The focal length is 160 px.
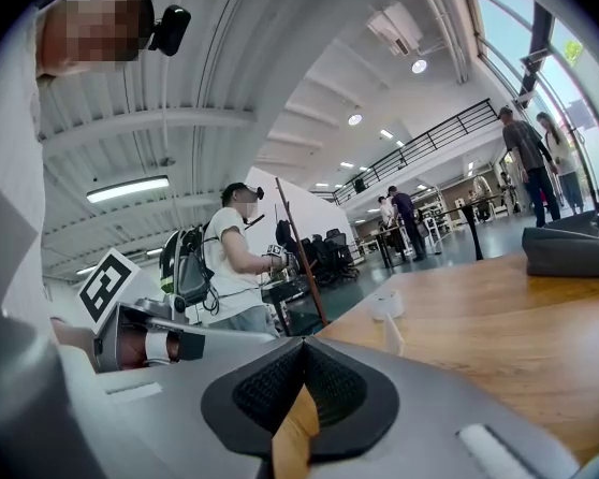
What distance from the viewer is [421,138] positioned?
4.013 meters

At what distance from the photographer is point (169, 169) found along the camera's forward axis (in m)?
2.001

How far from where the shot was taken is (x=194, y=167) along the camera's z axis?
87.08 inches

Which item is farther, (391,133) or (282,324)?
(391,133)

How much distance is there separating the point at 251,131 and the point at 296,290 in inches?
75.87

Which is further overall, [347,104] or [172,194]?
[347,104]

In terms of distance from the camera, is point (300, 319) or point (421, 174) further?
point (421, 174)

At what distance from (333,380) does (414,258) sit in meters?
3.506

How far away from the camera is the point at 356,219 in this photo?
603.6 cm

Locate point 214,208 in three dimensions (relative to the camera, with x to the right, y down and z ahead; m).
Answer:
(-2.050, -0.760, 3.680)

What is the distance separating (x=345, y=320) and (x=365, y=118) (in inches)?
237.52

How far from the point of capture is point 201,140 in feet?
5.938

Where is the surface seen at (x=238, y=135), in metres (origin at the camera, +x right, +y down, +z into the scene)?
(-0.796, -1.371, 1.914)

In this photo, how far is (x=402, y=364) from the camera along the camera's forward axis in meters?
0.055

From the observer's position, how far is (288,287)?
4.964 ft

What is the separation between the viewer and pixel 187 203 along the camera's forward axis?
281.4 cm

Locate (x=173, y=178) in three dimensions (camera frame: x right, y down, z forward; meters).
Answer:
(-2.045, -1.022, 2.231)

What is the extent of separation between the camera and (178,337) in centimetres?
8.9

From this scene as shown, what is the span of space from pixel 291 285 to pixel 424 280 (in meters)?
1.172

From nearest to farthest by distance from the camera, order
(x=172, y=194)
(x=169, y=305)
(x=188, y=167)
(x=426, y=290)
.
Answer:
(x=169, y=305) < (x=426, y=290) < (x=188, y=167) < (x=172, y=194)

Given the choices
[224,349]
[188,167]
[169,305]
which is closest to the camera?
[224,349]

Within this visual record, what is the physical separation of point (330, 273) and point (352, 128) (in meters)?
4.780

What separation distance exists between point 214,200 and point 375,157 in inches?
219.33
